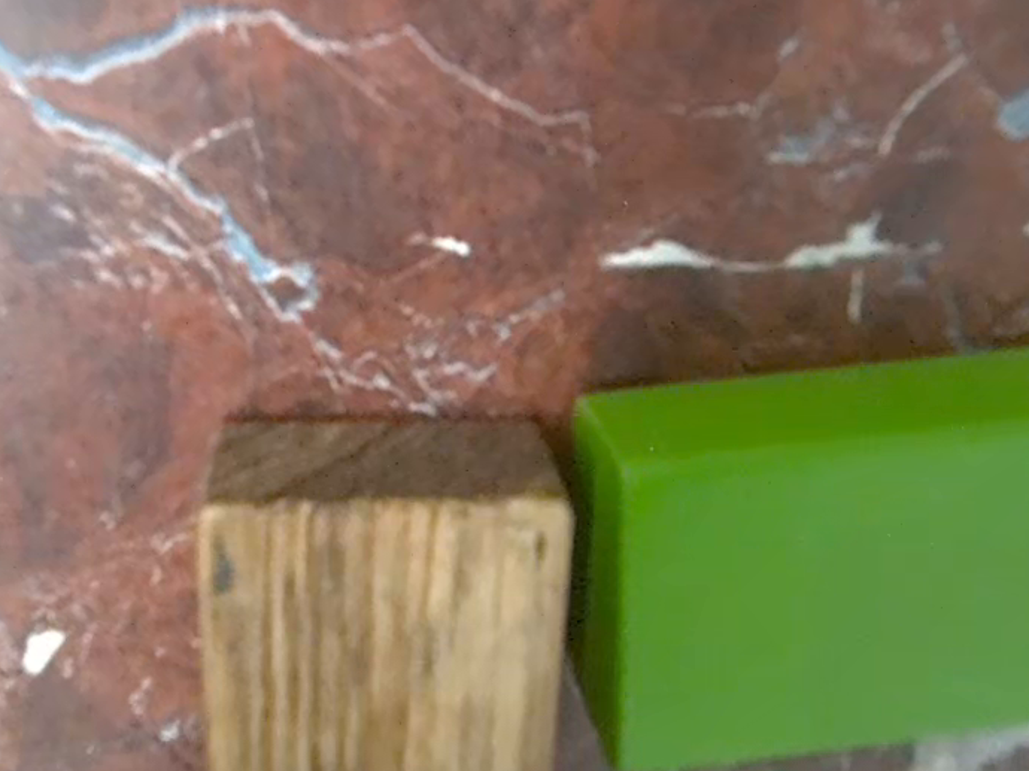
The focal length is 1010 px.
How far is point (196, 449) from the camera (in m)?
0.092
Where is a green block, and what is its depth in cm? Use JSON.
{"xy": [941, 549], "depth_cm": 8.4}
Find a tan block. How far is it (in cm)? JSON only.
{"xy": [382, 688], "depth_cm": 8.2}
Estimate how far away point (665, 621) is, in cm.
8.4
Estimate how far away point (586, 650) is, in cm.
9.2
